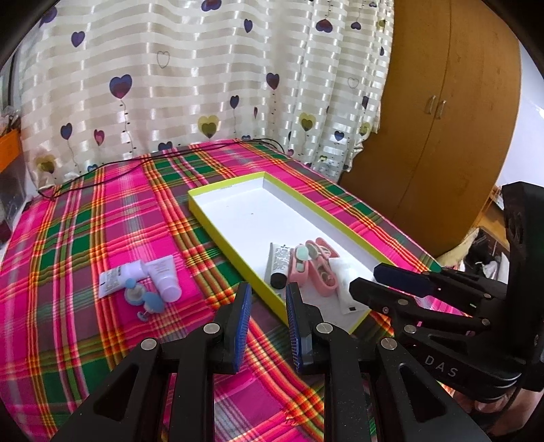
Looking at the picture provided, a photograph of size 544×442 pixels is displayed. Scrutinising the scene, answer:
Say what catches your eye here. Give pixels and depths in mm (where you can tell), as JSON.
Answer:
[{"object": "plaid worktop", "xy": [84, 238]}, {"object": "blue trinket", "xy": [146, 299], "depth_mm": 171}]

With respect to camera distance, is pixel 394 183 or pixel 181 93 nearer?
pixel 181 93

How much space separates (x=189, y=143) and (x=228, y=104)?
170 mm

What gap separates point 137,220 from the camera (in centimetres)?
28.0

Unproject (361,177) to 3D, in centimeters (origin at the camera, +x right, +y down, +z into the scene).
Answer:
(50.1, -31.1, 105.6)

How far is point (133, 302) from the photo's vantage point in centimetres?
17.5

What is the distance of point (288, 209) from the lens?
350 millimetres

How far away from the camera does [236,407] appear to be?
13.0 cm

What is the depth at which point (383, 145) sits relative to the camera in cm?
89.0

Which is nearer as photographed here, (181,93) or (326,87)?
(181,93)

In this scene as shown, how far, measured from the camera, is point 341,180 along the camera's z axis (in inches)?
45.36

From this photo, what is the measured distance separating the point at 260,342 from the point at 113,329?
6.11 inches

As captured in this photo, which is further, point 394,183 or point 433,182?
point 394,183

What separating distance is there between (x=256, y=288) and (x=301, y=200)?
17.1 centimetres

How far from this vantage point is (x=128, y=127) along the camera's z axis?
413mm

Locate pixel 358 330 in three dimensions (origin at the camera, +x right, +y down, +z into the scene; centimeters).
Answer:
(9.8, 10.7, 20.1)

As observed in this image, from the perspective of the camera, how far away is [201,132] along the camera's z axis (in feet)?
1.85

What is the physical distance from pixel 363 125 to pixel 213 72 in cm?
71.5
